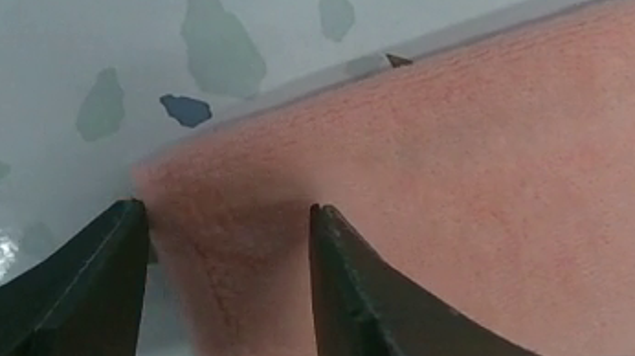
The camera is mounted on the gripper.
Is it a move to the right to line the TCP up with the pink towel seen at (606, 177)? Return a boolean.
True
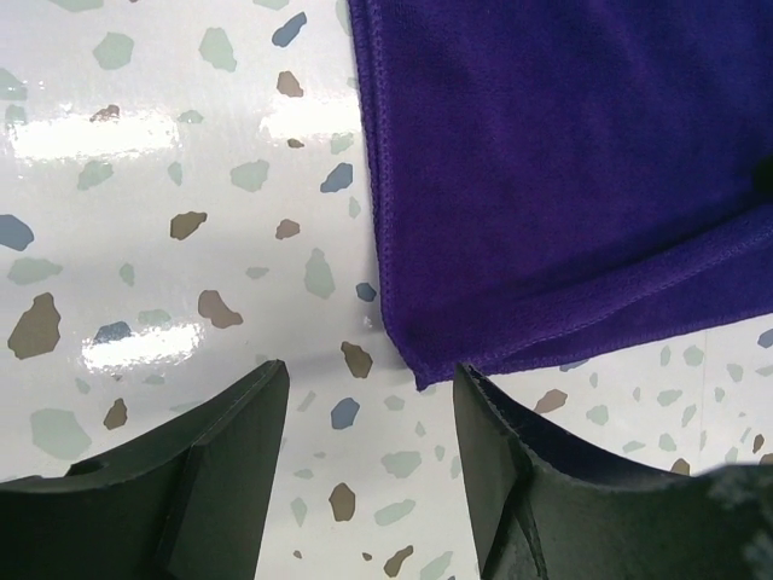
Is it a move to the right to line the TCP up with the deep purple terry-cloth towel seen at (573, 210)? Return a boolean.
True
